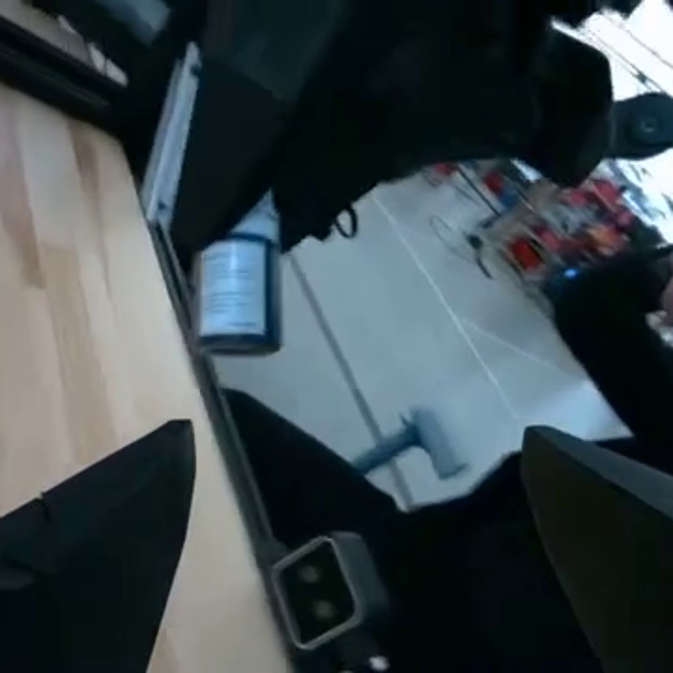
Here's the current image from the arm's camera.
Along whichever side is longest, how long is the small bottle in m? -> ~0.027 metres
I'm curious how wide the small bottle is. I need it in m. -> ~0.016 metres
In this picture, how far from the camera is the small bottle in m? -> ~0.121 metres
